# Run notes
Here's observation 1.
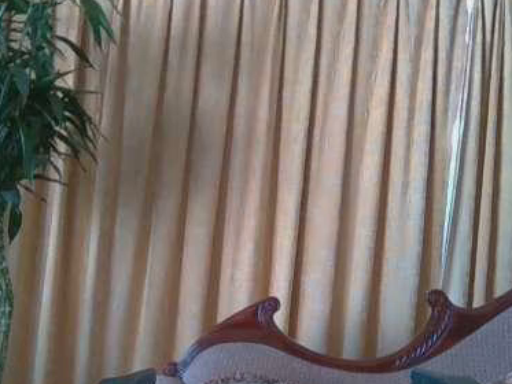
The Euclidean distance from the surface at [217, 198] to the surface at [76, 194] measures 0.65 m.
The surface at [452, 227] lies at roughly 2.31 m from the camera.
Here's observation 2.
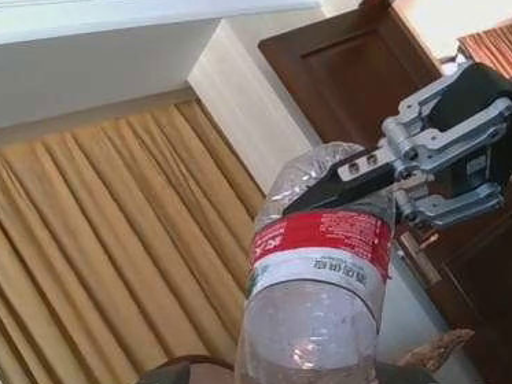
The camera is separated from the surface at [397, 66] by 2.56 m.
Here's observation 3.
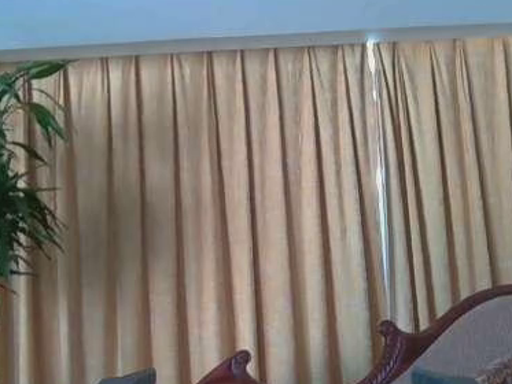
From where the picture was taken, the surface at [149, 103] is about 2.74 m away.
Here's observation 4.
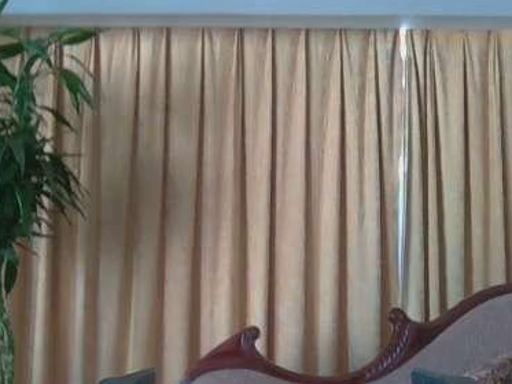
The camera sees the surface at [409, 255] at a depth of 2.57 m.
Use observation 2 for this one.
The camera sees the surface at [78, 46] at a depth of 2.11 m.
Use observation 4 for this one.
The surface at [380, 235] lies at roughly 2.60 m from the camera.
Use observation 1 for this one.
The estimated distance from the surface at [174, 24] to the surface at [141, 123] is 0.47 m.
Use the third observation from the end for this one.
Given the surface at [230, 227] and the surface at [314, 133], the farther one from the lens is the surface at [230, 227].
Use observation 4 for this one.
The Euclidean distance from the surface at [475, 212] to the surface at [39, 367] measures 2.25 m.
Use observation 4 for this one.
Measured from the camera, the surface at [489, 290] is 2.06 m away.
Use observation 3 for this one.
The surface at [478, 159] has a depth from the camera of 2.74 m.
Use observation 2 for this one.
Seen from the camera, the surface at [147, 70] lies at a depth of 2.58 m.
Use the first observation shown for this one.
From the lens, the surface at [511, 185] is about 2.35 m away.
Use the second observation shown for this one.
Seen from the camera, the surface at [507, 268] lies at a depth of 2.29 m.
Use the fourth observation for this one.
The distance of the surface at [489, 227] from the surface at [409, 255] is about 0.44 m.
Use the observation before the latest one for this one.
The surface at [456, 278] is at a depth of 2.61 m.
